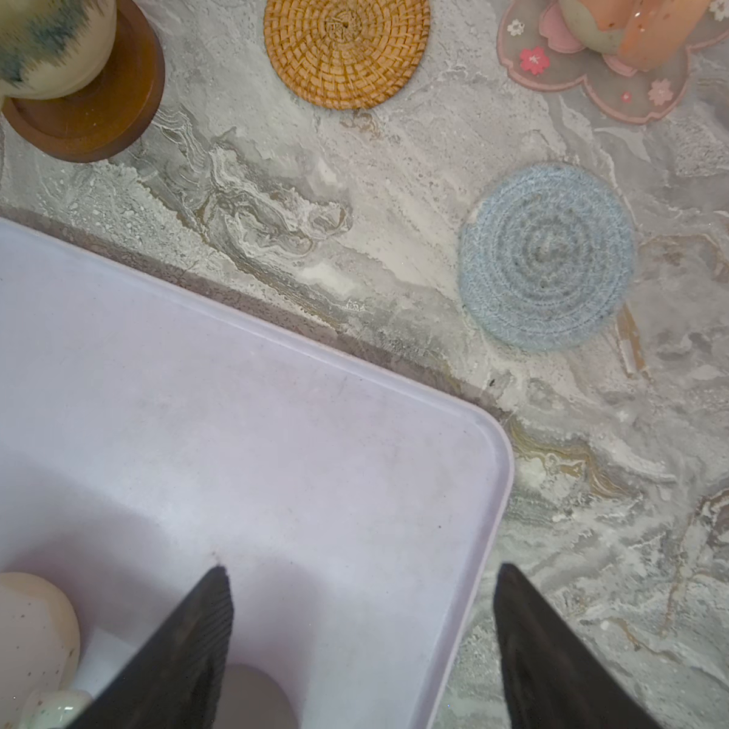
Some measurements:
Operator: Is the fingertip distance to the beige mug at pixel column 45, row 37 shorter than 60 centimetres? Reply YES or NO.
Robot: YES
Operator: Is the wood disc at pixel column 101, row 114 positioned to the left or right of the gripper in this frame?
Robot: I'd say left.
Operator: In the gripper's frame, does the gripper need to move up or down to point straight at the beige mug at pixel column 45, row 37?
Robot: Move up.
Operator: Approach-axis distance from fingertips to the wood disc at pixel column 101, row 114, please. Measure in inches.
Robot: Something like 9.3 inches.
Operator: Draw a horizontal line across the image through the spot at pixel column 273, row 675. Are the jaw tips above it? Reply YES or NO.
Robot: YES.
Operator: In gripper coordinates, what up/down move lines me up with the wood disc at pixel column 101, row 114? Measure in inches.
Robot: You'd move 4.0 inches up.
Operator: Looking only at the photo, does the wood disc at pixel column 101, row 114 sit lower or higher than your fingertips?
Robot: The wood disc at pixel column 101, row 114 is higher in the photo.
